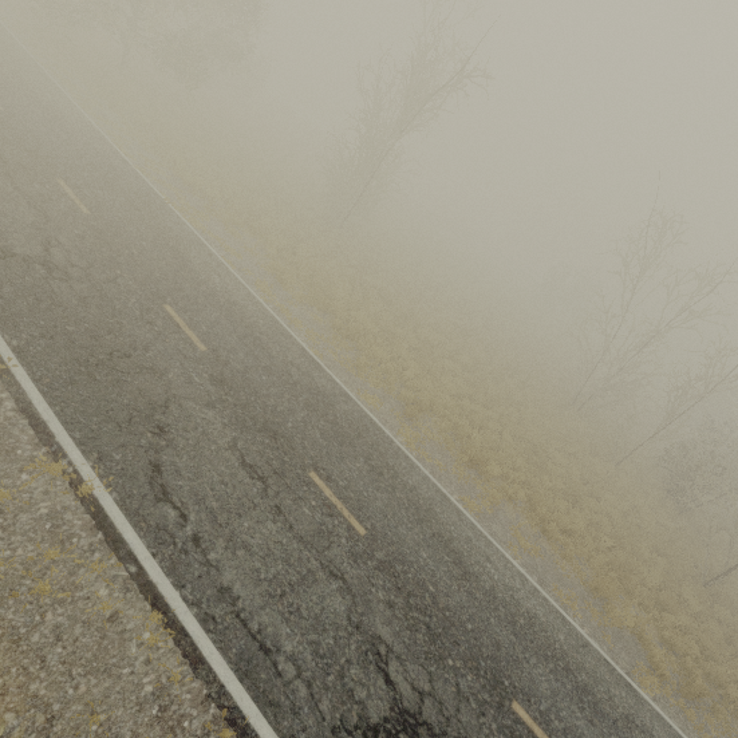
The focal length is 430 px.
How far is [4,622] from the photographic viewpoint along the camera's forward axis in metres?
5.45

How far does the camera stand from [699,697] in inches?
419

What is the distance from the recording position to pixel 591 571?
1323 centimetres

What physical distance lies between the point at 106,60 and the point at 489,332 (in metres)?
28.4

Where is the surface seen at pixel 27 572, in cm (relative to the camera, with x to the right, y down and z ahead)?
(-449, 269, 593)

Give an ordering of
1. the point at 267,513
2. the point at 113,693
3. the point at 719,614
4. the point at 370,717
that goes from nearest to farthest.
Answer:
the point at 113,693 → the point at 370,717 → the point at 267,513 → the point at 719,614

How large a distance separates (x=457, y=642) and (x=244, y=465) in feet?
17.8

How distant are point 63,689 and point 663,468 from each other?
2862 cm

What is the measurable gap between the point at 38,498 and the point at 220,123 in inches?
1183

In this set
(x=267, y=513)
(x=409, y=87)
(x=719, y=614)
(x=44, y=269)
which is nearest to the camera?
(x=267, y=513)

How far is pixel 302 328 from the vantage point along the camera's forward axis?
49.1ft

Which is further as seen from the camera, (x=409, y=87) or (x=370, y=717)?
(x=409, y=87)

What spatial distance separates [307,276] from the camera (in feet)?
59.0

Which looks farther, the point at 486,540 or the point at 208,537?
the point at 486,540

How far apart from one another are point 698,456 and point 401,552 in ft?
68.7

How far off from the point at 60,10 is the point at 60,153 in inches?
555

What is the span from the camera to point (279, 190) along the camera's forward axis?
1011 inches

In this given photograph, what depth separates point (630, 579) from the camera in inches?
525

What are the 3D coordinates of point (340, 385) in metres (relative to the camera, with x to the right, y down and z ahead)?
(-0.82, 0.49, 13.25)

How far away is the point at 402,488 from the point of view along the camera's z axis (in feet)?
35.9

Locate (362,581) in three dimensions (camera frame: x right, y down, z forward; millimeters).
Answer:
(-102, 4041, 8156)

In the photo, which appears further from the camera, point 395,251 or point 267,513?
point 395,251
